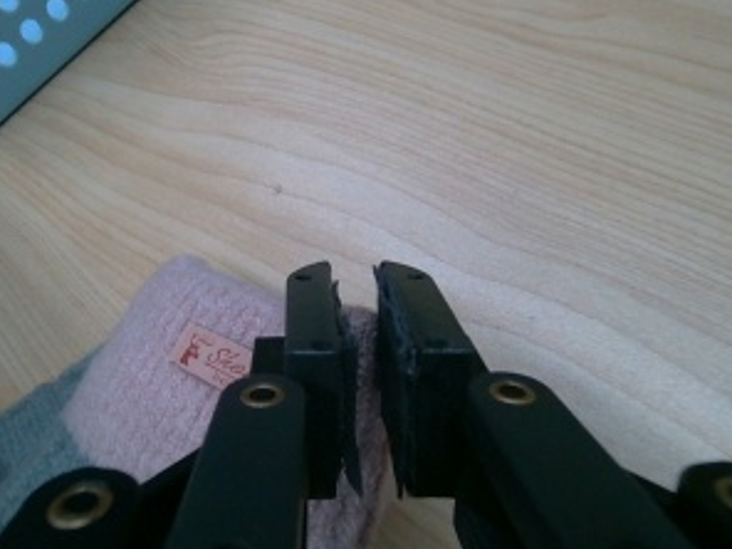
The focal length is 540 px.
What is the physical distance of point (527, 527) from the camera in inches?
2.09

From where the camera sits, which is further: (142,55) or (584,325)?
(142,55)

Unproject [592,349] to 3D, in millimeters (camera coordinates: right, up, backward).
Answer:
(59, -20, -148)

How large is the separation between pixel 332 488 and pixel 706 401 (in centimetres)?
10.9

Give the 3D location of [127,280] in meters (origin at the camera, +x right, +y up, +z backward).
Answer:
(-0.081, -0.002, -0.176)

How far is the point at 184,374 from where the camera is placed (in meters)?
0.105

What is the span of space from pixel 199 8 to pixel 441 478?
9.34 inches

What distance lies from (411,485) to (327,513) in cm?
2.2

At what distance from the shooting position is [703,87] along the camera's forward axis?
18.2cm

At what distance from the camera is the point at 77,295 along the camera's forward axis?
17.6cm

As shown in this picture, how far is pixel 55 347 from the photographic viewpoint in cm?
16.8

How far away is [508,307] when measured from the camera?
15.6 centimetres

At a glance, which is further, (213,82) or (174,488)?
(213,82)

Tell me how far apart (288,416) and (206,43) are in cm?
20.9

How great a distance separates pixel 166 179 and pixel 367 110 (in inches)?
3.09

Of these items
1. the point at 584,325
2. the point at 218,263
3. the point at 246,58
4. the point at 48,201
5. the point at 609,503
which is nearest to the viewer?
the point at 609,503

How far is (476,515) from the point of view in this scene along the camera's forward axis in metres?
0.070

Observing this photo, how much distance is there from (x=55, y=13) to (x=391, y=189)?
6.62 inches

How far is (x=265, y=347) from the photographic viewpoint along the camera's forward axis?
0.087 meters

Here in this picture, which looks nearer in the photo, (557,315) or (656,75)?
(557,315)

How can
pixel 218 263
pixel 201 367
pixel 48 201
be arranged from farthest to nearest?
1. pixel 48 201
2. pixel 218 263
3. pixel 201 367

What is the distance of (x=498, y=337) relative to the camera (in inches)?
6.01

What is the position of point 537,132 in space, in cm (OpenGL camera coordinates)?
(5.6, 4.7, -18.2)
